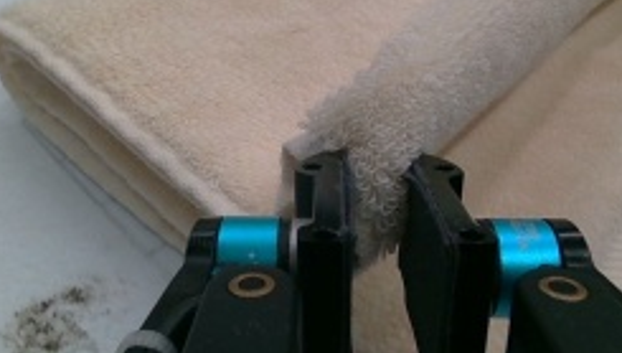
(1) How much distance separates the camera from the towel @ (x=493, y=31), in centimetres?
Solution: 17.6 cm
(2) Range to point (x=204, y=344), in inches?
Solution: 2.4 in
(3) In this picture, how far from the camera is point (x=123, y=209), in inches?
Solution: 6.5 in
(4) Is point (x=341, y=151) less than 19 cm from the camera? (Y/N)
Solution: Y
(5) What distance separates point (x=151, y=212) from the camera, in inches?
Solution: 6.2 in
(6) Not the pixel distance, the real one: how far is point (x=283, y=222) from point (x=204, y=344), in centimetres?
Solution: 2.9 cm
